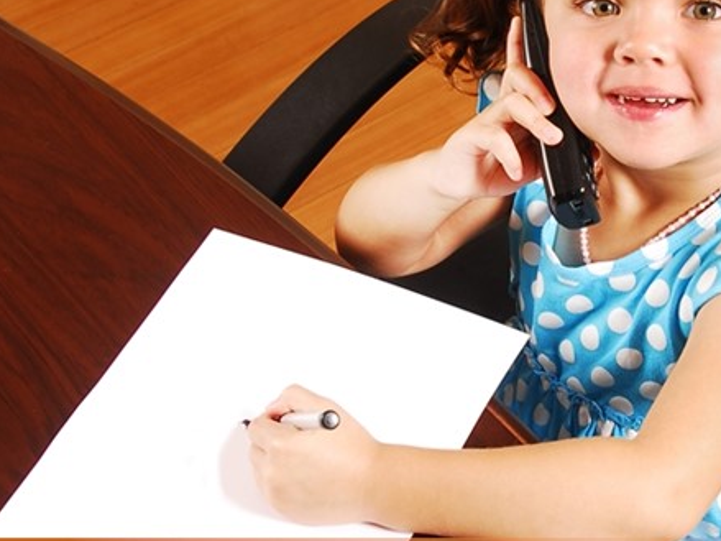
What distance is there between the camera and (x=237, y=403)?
38.0 inches

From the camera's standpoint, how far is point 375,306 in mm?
1021

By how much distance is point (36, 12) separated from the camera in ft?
8.03

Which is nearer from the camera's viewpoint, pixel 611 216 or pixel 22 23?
pixel 611 216

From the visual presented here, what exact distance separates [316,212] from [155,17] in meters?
0.49

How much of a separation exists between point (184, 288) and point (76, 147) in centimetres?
16

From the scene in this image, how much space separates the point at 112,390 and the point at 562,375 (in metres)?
0.42

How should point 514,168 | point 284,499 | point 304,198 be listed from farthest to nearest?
point 304,198 → point 514,168 → point 284,499

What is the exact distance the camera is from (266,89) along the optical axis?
90.1 inches

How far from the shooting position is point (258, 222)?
3.53 feet

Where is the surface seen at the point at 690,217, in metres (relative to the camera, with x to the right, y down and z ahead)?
(0.24, -0.04, 1.16)

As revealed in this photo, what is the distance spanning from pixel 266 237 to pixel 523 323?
0.32 meters

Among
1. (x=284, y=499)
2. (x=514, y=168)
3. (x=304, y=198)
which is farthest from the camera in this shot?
(x=304, y=198)

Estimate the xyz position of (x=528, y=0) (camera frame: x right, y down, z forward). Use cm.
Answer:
(12, -20, 118)

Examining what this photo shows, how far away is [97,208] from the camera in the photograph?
109cm

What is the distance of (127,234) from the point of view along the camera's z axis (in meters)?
1.07

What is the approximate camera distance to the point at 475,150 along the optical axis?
1.18 meters

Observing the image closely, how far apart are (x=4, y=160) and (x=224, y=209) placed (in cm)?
16

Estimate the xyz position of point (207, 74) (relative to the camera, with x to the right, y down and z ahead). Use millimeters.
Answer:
(-214, -275, 2331)

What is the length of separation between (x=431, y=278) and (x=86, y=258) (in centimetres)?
41

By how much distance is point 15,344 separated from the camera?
1.01 metres

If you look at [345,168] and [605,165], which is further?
[345,168]

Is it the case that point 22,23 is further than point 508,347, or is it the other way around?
point 22,23
